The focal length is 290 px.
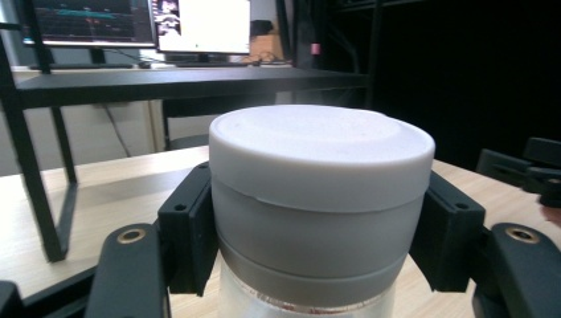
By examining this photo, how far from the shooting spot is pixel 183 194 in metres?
0.079

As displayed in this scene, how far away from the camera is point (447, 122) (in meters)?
1.196

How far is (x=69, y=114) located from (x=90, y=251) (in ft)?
4.157

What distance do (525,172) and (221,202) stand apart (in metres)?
0.344

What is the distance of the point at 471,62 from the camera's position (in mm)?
1044

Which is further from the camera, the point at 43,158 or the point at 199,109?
the point at 43,158

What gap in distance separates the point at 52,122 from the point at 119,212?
3.955ft

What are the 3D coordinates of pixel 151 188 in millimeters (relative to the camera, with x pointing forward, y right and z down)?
(425, -191, 43)

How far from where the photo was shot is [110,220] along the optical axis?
342 millimetres

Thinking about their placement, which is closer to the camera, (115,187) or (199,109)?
(115,187)

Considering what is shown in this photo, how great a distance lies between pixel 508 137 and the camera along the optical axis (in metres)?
0.985

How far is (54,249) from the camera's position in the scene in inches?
10.91

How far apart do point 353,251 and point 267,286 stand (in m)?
0.023

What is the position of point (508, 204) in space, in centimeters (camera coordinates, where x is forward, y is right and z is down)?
(40.9, 32.7, 6.5)

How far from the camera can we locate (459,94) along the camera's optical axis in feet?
3.663

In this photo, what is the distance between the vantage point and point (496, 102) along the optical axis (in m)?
0.996
